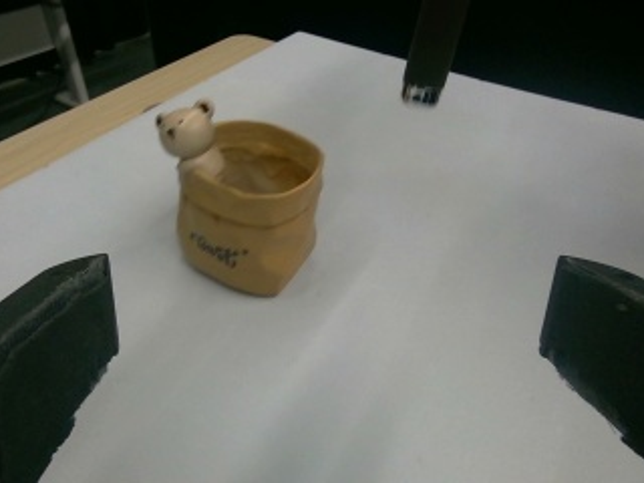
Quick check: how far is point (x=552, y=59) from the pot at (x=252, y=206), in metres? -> roughly 0.645 m
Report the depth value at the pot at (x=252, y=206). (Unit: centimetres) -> roughly 21.1 cm
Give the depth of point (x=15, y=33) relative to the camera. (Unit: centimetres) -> roughly 142.0 cm
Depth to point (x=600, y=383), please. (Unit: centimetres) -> roughly 7.9 cm
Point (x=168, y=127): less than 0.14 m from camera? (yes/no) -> no
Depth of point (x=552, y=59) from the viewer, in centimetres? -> roughly 67.1 cm
